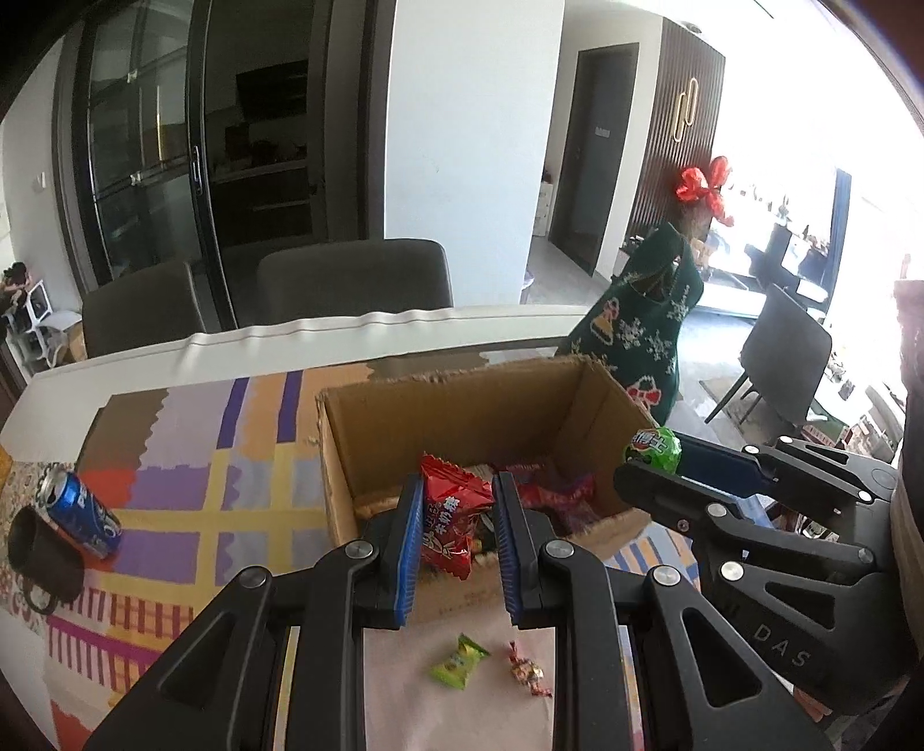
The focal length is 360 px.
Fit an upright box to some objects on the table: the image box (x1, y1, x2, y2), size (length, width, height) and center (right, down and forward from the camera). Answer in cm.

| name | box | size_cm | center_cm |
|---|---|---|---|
| red wrapped candy | [508, 641, 552, 697] | [6.0, 1.8, 1.7] | [5.3, 24.0, 20.8] |

